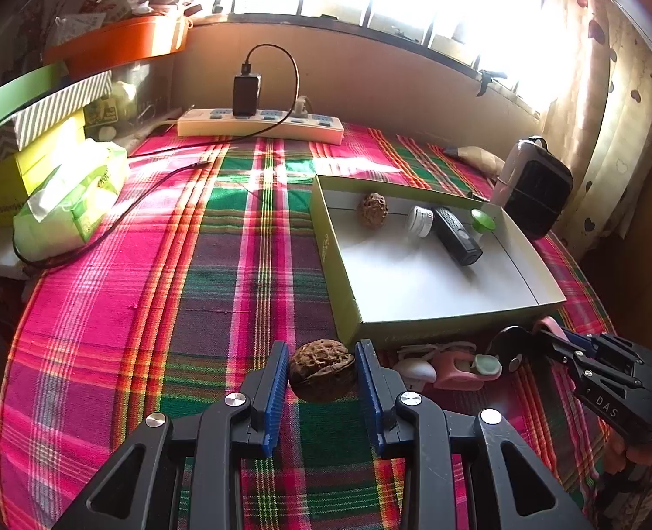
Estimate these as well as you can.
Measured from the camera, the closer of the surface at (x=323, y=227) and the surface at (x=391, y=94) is the surface at (x=323, y=227).
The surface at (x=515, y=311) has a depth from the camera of 16.1cm.
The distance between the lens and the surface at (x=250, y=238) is 20.5cm.
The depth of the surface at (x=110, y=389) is 10.3cm.
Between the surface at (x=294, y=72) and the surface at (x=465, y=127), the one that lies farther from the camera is the surface at (x=465, y=127).
